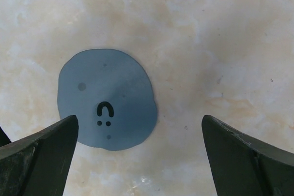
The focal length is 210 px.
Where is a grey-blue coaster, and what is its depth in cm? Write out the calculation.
Pixel: (107, 99)
Opposite edges: (107, 48), (107, 149)
Size in pixels = 149 - 48 = 101 px
Physical size ≈ 8.4 cm
Depth = focal length × physical size / size in pixels = 210 × 8.4 / 101 = 17.5 cm
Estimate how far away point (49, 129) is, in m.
0.112
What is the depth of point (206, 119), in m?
0.141
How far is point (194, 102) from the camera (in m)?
0.169
